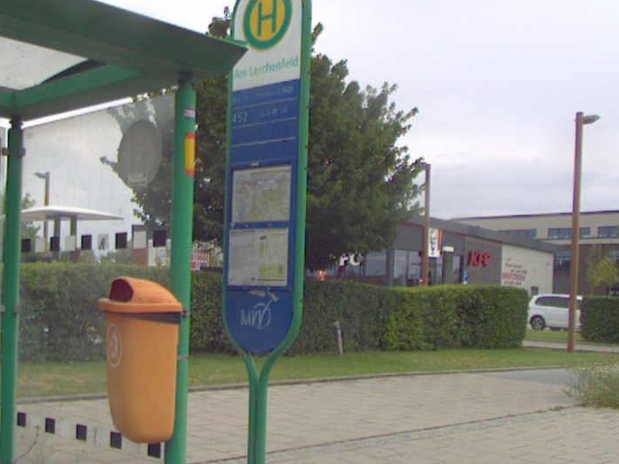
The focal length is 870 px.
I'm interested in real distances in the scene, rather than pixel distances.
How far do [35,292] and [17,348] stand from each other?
7.96 metres

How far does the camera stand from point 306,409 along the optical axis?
9.08m

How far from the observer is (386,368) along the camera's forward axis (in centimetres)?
1331

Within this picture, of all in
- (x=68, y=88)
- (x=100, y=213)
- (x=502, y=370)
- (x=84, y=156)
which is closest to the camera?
(x=68, y=88)

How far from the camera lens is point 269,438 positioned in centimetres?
719

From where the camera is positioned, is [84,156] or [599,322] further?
[599,322]

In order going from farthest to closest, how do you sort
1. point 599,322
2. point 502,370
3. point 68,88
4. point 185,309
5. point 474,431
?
point 599,322
point 502,370
point 474,431
point 68,88
point 185,309

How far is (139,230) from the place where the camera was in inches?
172

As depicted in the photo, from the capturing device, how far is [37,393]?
4.86m

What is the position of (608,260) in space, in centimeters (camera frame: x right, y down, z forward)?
(2234, 231, 7300)

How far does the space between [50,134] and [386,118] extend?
12.2 metres

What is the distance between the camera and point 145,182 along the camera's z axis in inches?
173

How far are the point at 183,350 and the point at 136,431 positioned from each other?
3203mm

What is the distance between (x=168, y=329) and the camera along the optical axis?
392 centimetres

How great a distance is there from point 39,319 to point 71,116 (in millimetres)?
8645

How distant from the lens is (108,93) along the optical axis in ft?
15.5

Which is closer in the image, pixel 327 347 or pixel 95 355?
pixel 95 355

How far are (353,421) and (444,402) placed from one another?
2.21 m

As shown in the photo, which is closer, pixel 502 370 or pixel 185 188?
pixel 185 188

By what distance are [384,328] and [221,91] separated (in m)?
15.5

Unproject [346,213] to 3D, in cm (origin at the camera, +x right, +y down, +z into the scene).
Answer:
(55, -28, 1481)

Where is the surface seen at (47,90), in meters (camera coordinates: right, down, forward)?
(-1.47, -0.77, 4.80)

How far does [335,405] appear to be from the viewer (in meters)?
9.46
